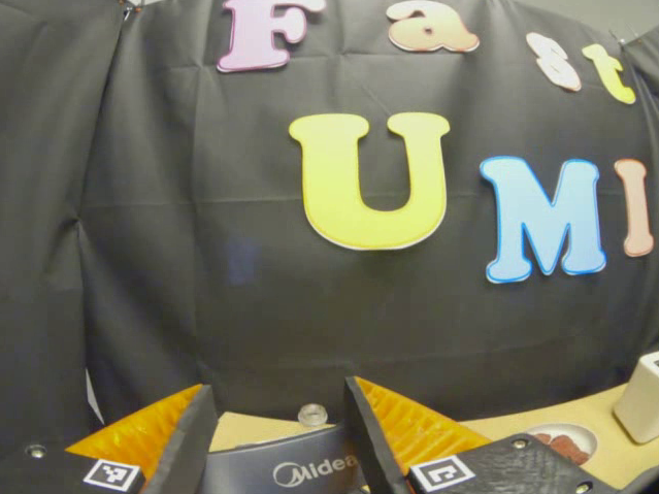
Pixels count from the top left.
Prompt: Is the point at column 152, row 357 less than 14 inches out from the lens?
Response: no

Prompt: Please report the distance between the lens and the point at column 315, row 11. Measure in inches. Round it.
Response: 26 inches

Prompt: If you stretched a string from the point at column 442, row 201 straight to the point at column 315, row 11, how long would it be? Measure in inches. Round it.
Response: 25 inches

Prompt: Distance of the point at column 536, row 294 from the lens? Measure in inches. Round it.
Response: 25 inches

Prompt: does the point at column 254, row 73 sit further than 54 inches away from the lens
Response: no

